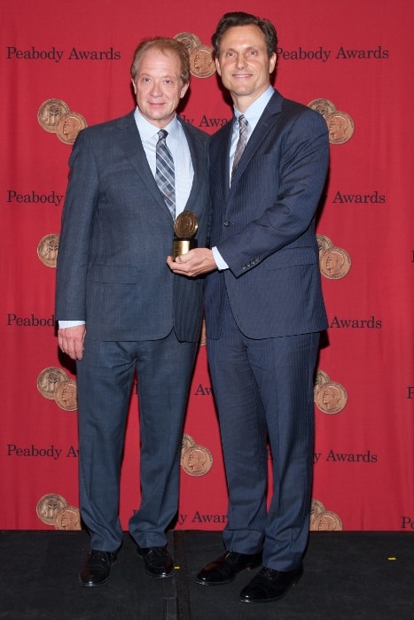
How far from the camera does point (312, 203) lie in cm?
231

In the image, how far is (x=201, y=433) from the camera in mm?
3145

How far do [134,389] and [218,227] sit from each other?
1.00 m

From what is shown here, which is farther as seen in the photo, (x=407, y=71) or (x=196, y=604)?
(x=407, y=71)

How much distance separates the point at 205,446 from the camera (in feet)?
10.3

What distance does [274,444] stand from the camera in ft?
7.94

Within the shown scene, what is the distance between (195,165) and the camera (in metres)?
2.51

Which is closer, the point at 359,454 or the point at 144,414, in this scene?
the point at 144,414

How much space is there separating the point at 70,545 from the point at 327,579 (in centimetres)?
96

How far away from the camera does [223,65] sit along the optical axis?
241cm

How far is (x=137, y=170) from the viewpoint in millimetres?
2391

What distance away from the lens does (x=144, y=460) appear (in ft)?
8.49

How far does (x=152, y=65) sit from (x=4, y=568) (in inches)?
69.6

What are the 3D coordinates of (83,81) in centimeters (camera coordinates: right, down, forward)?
(-50, -94, 299)

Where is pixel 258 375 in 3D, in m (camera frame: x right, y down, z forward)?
(0.17, 0.22, 2.41)

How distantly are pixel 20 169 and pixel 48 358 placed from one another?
791mm

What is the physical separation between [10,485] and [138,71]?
181cm

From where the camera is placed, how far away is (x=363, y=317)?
3080 mm

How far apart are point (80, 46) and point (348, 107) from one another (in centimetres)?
113

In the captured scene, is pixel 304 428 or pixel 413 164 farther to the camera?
pixel 413 164

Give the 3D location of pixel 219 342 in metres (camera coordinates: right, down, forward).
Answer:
(0.04, 0.11, 2.47)
